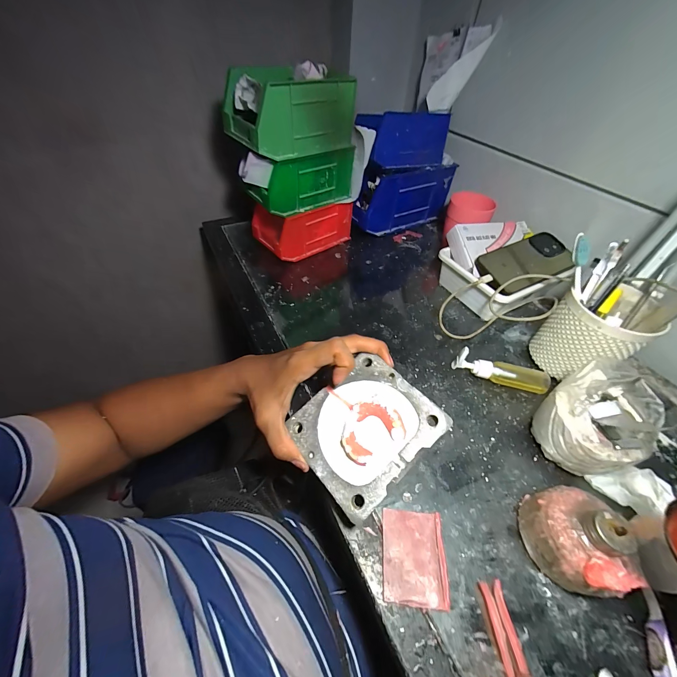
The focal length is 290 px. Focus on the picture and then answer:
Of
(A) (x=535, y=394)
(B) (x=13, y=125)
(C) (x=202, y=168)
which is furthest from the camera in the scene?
(C) (x=202, y=168)

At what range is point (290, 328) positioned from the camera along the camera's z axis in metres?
0.432

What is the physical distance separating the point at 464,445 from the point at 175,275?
720 mm

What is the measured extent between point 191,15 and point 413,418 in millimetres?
556

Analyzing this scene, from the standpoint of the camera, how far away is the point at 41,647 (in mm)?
155

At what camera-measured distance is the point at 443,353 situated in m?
0.413

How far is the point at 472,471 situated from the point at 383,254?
40.2 centimetres

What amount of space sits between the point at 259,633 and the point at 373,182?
2.195 feet

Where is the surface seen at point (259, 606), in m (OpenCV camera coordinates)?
(-0.068, 0.231, 0.248)

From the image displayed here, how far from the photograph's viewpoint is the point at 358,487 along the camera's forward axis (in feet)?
0.848

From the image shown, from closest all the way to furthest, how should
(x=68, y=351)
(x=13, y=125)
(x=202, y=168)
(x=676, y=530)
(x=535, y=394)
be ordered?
(x=676, y=530), (x=535, y=394), (x=13, y=125), (x=202, y=168), (x=68, y=351)

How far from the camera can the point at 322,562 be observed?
33.4cm

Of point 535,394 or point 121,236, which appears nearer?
point 535,394

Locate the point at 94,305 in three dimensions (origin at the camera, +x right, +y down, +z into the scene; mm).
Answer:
(-574, -77, 676)

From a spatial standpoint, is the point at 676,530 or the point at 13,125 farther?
the point at 13,125

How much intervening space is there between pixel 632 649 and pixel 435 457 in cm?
19.0

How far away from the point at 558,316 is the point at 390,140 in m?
0.401

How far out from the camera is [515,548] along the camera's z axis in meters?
0.265

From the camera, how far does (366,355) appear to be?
318mm

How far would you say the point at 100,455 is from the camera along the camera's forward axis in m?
0.335

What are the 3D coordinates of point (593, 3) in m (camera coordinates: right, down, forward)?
(0.387, -0.509, 0.437)

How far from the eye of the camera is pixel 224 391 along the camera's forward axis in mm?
335

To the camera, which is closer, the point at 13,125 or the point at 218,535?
the point at 218,535
